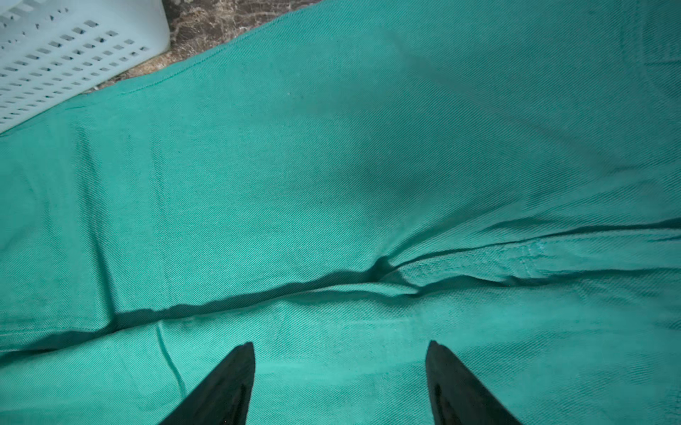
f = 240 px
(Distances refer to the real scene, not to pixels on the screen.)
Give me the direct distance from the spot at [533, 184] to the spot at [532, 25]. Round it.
Approx. 10 cm
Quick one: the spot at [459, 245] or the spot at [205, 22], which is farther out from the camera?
The spot at [205, 22]
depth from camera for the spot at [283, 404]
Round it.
Approx. 20 cm
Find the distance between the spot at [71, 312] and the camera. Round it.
Approx. 24 cm
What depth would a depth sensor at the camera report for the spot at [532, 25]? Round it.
Approx. 17 cm
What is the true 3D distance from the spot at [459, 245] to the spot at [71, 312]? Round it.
Approx. 37 cm
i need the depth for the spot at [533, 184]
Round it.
Approx. 17 cm
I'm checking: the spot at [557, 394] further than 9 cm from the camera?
Yes
